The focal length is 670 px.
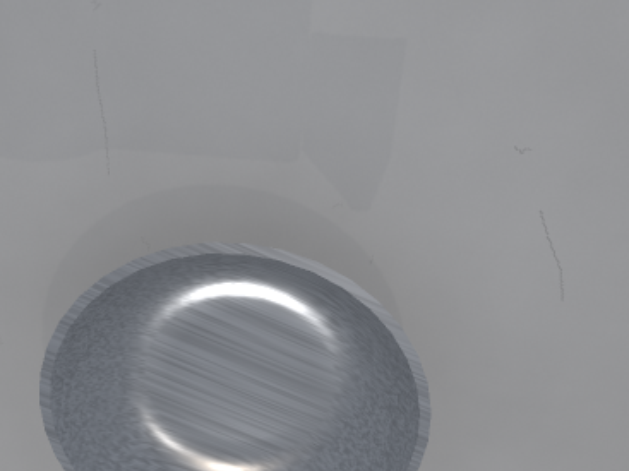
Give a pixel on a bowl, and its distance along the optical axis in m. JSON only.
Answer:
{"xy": [235, 401], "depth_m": 0.204}

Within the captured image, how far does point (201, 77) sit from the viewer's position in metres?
0.170

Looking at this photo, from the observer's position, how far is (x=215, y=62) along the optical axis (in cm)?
16.8

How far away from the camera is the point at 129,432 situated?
8.00 inches

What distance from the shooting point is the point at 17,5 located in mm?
163

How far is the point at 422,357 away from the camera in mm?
202

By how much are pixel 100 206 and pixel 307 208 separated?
0.058 meters

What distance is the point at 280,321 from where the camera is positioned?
193 millimetres

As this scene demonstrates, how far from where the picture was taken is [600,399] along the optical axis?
0.681 feet

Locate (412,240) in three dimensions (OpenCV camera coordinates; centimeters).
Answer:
(2.7, 0.1, 18.7)

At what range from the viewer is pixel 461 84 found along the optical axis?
171 mm

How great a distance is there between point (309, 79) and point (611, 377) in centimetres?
12.6

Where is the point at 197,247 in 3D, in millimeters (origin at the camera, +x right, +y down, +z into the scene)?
(-29, 3, 163)
